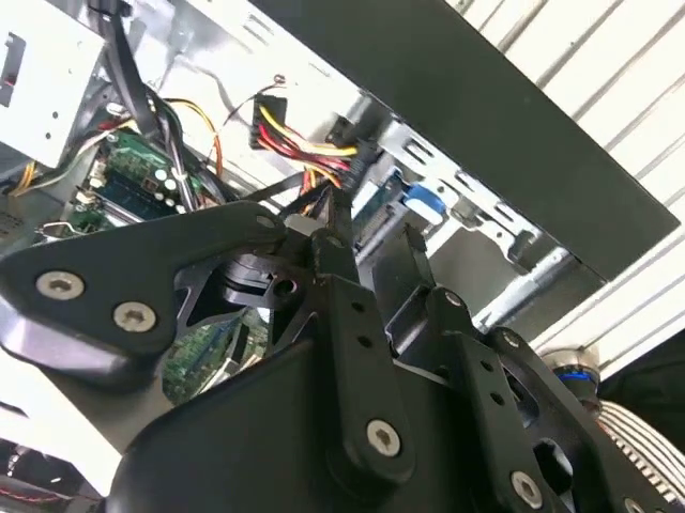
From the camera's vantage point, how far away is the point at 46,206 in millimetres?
343

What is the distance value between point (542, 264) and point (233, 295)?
0.462 feet

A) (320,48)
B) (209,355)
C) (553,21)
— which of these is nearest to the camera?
(320,48)

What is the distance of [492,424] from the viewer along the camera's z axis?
0.248 feet

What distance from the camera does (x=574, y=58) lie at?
0.975ft

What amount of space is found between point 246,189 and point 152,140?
0.371ft

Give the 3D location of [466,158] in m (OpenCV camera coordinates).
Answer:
(0.046, -0.035, 0.156)

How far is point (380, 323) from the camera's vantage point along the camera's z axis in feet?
0.29

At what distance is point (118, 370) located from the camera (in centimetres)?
6.2

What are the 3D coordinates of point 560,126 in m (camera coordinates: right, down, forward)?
(0.078, -0.045, 0.149)

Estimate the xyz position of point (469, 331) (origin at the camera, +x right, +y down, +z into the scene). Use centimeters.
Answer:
(3.5, 2.1, 11.4)

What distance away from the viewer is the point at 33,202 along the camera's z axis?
0.34 meters

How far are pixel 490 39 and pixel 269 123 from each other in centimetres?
19.8

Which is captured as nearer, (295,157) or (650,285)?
(295,157)

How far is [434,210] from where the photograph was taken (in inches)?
7.03

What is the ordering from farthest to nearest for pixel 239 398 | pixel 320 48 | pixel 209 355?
pixel 209 355 → pixel 320 48 → pixel 239 398

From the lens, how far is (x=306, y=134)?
1.071ft

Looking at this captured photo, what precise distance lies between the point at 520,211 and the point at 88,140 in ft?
0.99

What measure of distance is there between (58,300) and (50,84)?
0.444 ft

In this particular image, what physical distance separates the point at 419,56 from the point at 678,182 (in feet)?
1.05

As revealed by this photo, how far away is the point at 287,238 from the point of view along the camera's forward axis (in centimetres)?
11.5

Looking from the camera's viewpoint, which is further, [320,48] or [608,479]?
[320,48]

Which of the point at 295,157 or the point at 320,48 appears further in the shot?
the point at 295,157
